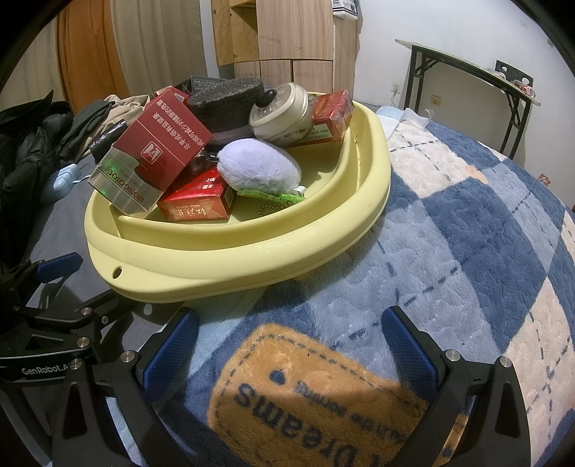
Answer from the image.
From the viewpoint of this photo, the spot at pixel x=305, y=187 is 16.3 cm away.
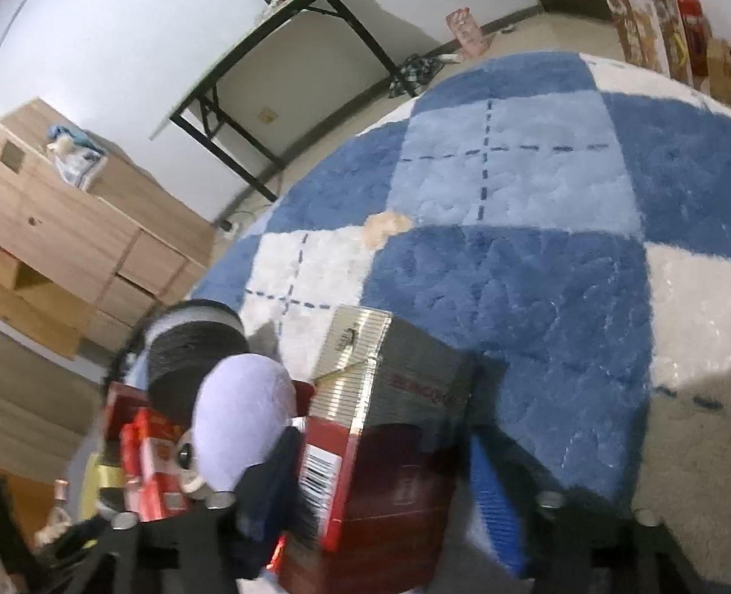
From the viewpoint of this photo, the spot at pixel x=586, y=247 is 12.4 cm away.
